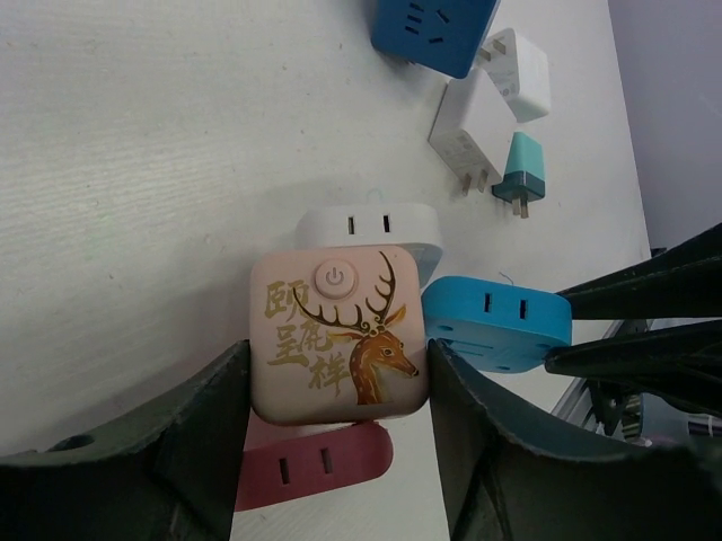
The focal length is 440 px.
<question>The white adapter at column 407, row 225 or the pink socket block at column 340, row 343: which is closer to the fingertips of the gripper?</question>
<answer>The pink socket block.</answer>
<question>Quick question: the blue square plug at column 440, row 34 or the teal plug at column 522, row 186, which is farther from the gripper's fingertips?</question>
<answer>The teal plug.</answer>
